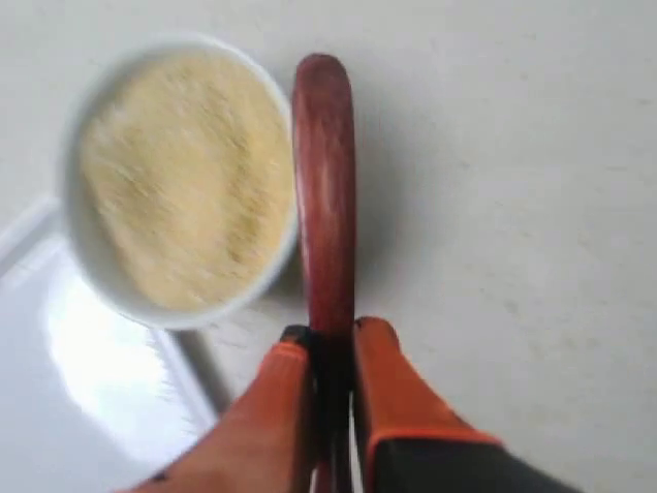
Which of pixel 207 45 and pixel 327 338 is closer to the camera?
pixel 327 338

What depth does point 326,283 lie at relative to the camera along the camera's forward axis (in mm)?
93

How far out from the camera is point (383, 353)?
0.326ft

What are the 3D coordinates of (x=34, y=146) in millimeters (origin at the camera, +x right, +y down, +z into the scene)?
(-185, -63, 321)

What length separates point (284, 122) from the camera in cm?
21.2

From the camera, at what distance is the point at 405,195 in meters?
0.247

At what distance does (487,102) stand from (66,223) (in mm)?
203

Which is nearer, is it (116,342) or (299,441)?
(299,441)

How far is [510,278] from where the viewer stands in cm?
22.9

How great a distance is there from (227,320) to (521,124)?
17.4cm

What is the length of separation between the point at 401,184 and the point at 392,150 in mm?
18

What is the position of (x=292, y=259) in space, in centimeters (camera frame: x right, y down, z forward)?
(-1.8, 0.7, 26.0)

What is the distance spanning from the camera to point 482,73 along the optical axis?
24.0 cm

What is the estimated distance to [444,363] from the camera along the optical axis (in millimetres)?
235

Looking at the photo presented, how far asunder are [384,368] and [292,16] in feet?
0.764

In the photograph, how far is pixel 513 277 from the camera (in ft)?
0.749

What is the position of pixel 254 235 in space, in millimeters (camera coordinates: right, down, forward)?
(-32, -5, 218)

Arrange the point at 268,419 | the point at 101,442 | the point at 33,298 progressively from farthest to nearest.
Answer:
1. the point at 33,298
2. the point at 101,442
3. the point at 268,419

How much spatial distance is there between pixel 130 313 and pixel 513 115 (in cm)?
19.3

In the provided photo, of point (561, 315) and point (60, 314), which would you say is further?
point (60, 314)

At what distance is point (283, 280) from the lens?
261 mm

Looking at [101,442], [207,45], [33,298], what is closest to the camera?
[207,45]

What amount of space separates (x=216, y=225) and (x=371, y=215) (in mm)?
76
